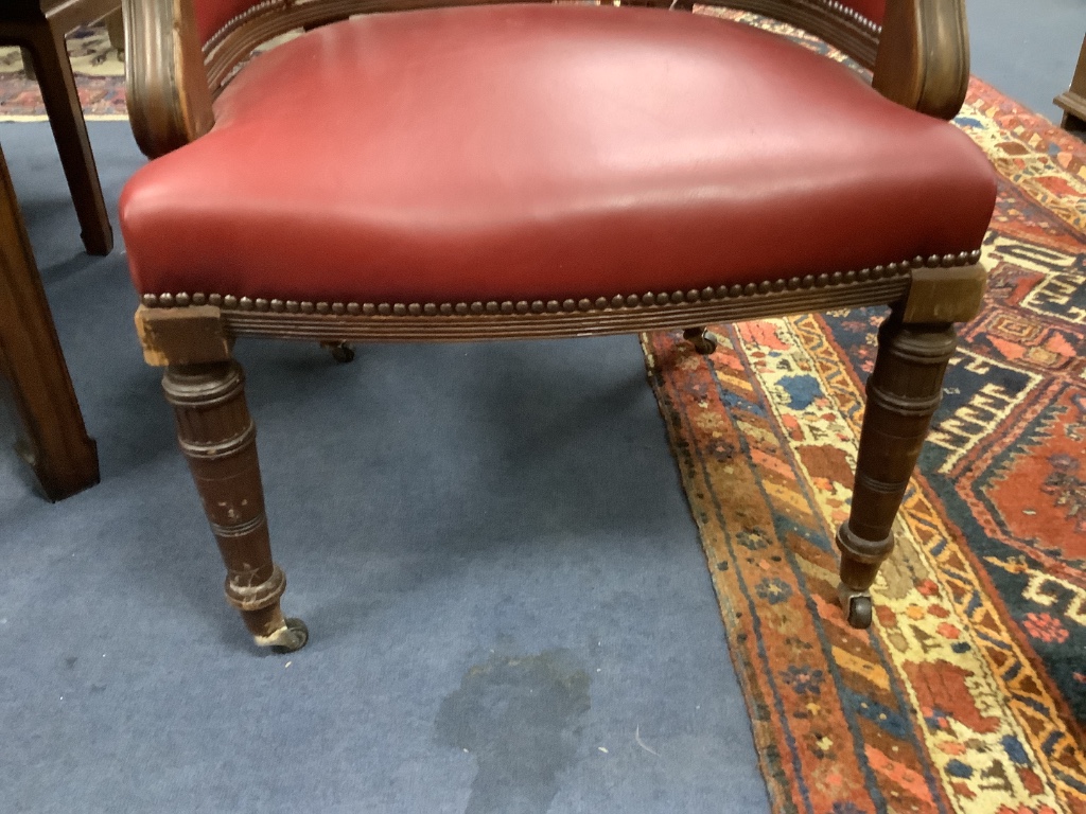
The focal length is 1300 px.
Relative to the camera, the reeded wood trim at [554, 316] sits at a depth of 0.927 m.
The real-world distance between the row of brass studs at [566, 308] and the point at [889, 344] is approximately 0.256 m.
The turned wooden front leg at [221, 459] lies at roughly 0.979 m from the camera.
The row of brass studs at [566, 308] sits 0.923 m from the camera.
